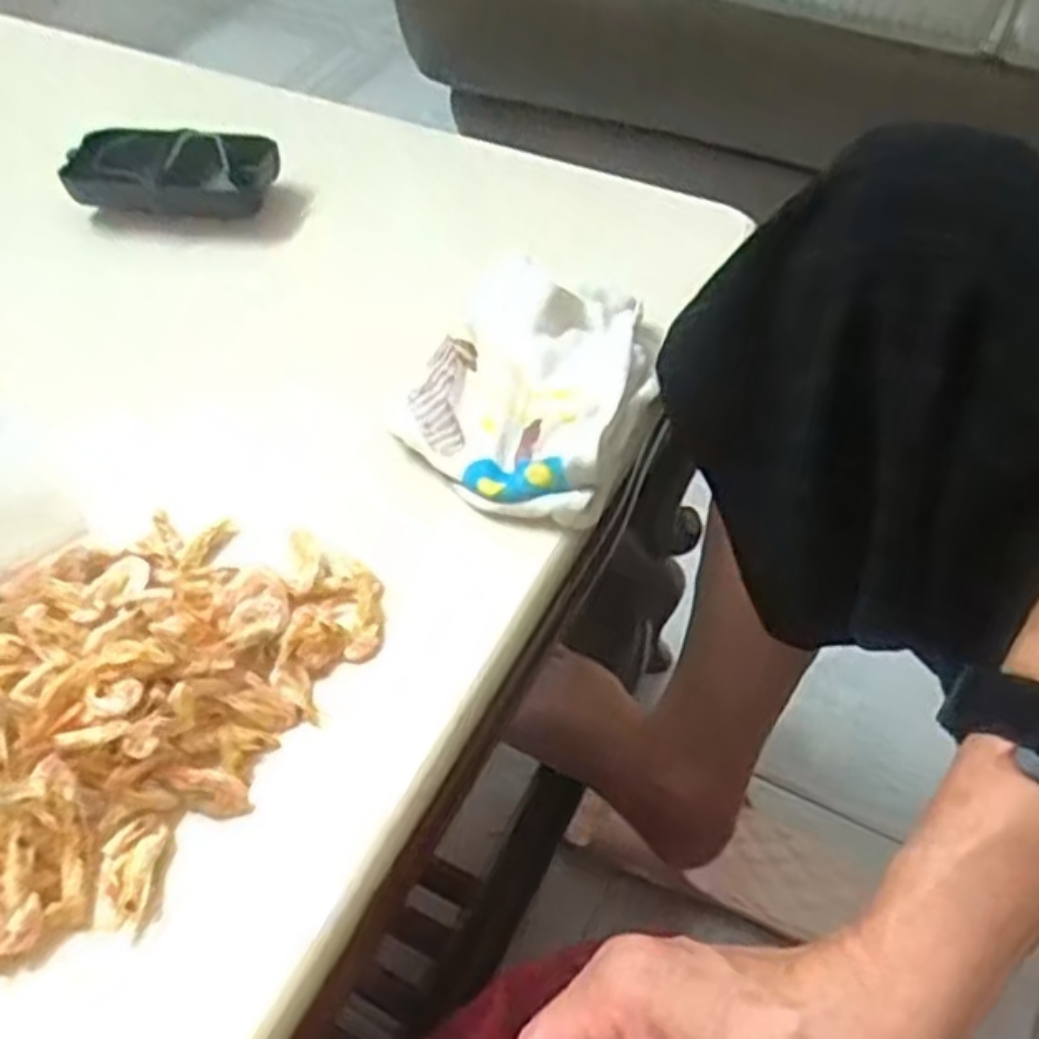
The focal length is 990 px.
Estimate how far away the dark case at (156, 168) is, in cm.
53.4
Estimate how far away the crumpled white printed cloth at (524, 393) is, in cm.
43.1
